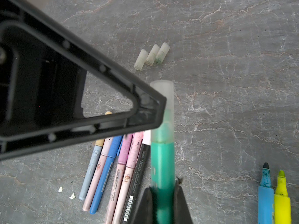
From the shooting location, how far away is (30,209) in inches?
11.05

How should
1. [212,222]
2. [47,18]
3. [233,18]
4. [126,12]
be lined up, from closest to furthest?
[47,18] → [212,222] → [233,18] → [126,12]

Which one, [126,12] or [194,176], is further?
[126,12]

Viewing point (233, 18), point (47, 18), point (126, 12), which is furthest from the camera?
point (126, 12)

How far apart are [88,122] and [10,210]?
356 mm

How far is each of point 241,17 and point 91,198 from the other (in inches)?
14.83

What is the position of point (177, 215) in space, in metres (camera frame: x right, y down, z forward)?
(0.013, 0.043, 0.064)

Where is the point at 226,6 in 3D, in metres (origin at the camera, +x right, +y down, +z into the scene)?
(0.145, -0.187, 0.266)

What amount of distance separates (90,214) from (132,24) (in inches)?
14.01

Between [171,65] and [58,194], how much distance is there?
29.0cm

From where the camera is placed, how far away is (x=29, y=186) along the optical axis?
29.8cm

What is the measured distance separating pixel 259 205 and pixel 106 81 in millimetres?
200

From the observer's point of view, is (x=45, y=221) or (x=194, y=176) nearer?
(x=194, y=176)

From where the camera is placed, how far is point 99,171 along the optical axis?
24.2cm

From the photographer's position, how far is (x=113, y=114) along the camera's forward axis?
0.251 feet

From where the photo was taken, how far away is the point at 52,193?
275mm

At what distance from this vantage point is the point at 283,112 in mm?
181

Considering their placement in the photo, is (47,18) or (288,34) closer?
(47,18)

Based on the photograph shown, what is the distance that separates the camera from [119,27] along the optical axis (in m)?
0.35

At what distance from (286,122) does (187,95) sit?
13.5 cm

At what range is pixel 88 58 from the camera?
0.07 metres

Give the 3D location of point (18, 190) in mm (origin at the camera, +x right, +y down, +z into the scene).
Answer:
(-248, 140, 305)

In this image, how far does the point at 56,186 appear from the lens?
0.28m
